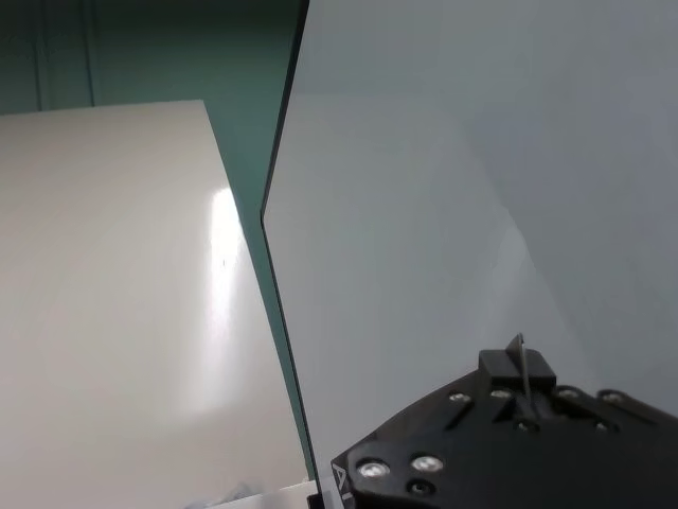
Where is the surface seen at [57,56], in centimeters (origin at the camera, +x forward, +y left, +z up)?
(180.3, 81.1, 57.4)

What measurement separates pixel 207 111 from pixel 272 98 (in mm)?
209

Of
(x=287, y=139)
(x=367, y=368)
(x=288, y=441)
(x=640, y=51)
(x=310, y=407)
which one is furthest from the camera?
(x=288, y=441)

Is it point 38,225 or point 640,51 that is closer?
point 640,51

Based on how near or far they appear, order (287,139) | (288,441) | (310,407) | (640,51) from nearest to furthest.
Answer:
(640,51)
(287,139)
(310,407)
(288,441)

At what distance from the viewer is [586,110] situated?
0.249 m

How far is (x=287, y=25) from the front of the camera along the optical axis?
208.1cm

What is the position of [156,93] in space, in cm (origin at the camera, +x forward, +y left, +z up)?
(184.0, 54.8, 48.2)

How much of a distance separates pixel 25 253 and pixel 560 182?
52.70 inches

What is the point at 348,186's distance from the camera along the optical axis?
1.760 ft

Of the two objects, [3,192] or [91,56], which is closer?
[3,192]

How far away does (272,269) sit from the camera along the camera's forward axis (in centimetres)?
91.7

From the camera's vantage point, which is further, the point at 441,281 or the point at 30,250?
the point at 30,250

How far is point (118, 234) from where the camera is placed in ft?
4.733

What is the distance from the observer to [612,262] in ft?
0.808

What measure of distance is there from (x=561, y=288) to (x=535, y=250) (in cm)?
2.3

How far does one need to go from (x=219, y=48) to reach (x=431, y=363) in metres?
1.769

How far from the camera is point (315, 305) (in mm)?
701

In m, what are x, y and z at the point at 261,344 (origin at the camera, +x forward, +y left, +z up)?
(1.336, 0.182, -0.169)

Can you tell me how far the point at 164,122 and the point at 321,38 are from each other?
1.268 metres

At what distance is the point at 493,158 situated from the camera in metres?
0.317

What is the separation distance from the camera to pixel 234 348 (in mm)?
1315

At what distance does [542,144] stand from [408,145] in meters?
0.142
